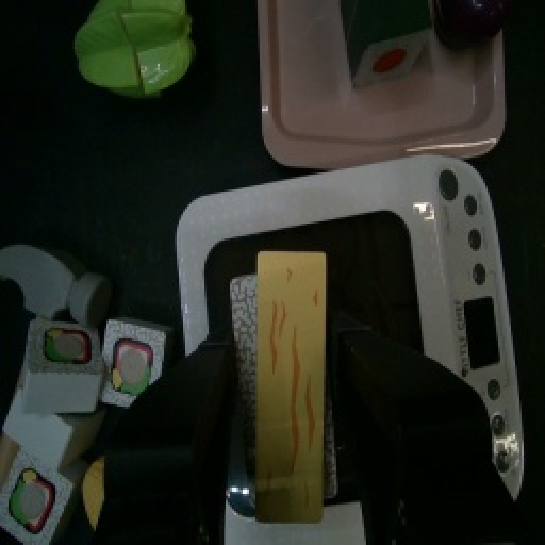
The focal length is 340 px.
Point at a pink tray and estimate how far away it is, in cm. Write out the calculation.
Location: (452, 103)
Edges: (262, 84), (503, 84)
Span in the image = 503 − 262 = 241 px
Physical span ≈ 14.4 cm
Distance from the camera = focal length × physical span ÷ span in the image = 340 × 14.4 ÷ 241 = 20.3 cm
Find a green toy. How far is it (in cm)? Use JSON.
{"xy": [128, 47], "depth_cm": 18.6}
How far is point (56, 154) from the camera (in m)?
0.216
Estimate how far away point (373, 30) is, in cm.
17.5
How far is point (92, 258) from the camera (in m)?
0.211
